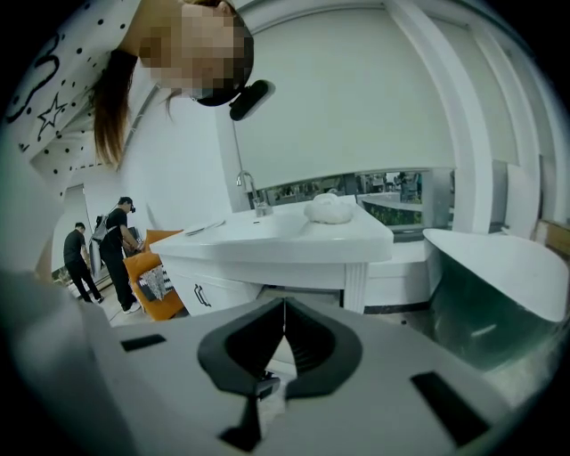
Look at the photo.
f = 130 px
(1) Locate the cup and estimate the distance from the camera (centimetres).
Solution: Not in frame
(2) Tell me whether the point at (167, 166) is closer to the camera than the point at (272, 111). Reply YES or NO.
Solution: NO
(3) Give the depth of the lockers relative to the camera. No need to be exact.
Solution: Not in this picture
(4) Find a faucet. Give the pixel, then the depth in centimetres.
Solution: (257, 199), 73 cm
